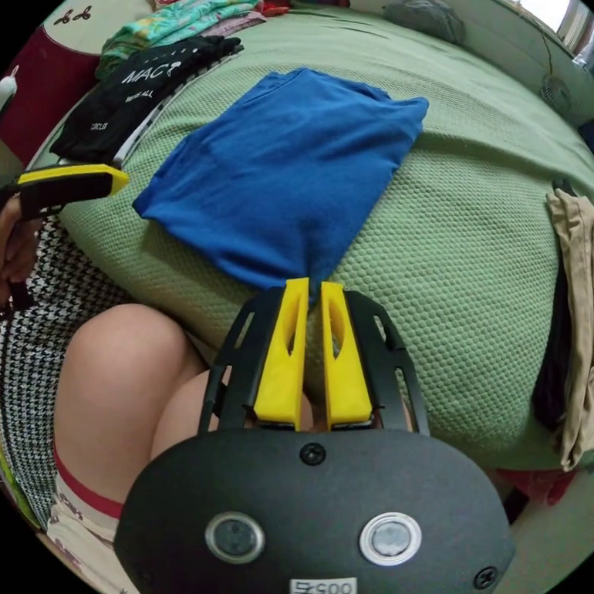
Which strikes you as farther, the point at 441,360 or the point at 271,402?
the point at 441,360

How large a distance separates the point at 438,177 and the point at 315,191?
141mm

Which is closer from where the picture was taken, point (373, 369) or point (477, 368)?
point (373, 369)

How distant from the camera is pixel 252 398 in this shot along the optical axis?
6.7 centimetres

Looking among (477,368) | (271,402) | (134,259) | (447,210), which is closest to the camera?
(271,402)

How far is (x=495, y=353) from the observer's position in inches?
5.24

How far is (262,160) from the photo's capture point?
0.182m

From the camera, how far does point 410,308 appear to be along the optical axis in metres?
0.153

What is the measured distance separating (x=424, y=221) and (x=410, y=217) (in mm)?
15

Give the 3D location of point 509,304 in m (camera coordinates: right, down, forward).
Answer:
(0.199, 0.009, 0.140)

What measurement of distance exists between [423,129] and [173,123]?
0.335 m

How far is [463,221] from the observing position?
0.544 feet

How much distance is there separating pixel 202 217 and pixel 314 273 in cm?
11.6

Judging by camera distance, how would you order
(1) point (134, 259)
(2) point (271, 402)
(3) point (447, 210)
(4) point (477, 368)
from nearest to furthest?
1. (2) point (271, 402)
2. (4) point (477, 368)
3. (3) point (447, 210)
4. (1) point (134, 259)

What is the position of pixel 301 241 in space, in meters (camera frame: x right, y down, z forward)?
(0.003, -0.045, 0.168)

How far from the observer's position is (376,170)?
17.4cm

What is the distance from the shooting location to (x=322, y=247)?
0.165 meters

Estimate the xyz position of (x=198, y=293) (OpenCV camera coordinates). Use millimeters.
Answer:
(-86, -3, 179)

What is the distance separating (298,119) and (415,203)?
0.153 metres

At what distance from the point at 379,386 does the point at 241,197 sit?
18.1 cm

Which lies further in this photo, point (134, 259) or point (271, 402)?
point (134, 259)

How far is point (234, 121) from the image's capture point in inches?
7.69

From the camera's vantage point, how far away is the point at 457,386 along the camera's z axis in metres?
0.138
